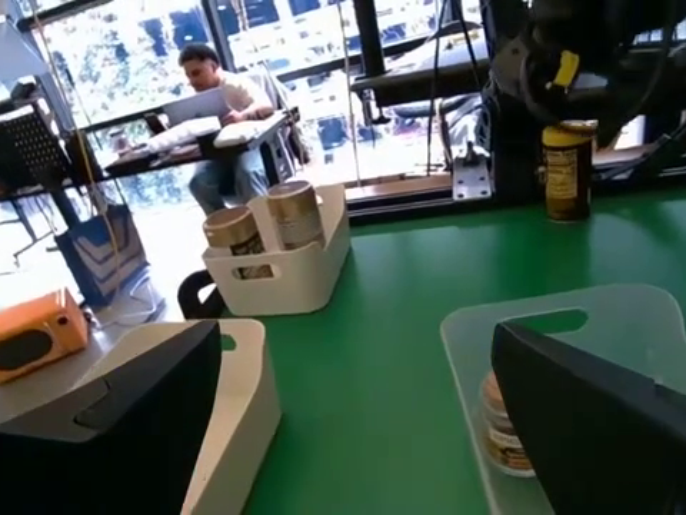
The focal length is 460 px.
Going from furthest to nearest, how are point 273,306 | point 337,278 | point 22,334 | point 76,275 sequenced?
point 76,275 > point 22,334 > point 337,278 > point 273,306

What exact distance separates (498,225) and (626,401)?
55.8cm

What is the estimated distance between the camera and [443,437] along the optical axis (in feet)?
1.106

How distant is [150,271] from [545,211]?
8.992 ft

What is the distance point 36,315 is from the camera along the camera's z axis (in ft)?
7.029

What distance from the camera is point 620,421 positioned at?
2.77 inches

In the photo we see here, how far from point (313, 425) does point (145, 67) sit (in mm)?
3593

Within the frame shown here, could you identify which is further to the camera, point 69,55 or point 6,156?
point 69,55

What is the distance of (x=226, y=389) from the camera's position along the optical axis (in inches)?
15.82

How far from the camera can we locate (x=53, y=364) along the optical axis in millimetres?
2158

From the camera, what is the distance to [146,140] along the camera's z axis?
89.39 inches

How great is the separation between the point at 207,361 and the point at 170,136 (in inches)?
89.92

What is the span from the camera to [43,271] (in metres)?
3.186

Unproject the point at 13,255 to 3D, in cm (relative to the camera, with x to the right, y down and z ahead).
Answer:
(-276.9, -1.9, 362.7)

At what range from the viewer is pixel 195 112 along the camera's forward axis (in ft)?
7.599

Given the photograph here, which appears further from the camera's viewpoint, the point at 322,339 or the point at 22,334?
the point at 22,334

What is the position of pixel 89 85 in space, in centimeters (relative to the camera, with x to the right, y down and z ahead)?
(-193.0, -131.2, 334.8)

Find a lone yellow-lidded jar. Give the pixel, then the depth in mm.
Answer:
(566,170), 550 mm
